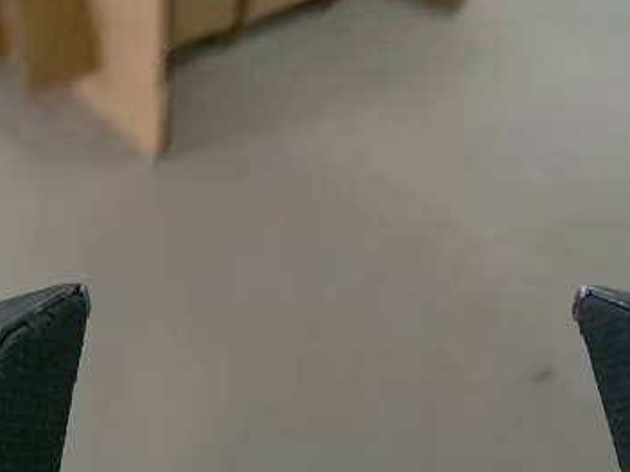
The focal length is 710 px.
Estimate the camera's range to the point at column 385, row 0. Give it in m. Somewhere near 0.242 m.
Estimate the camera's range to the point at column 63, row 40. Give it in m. Somewhere near 0.155 m.
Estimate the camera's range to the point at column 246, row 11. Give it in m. Somewhere near 0.195 m.
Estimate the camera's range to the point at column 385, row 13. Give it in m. Somewhere near 0.236 m.
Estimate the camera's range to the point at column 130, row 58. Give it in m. Somewhere near 0.155 m.
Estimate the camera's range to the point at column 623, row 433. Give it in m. Somewhere near 0.092 m.
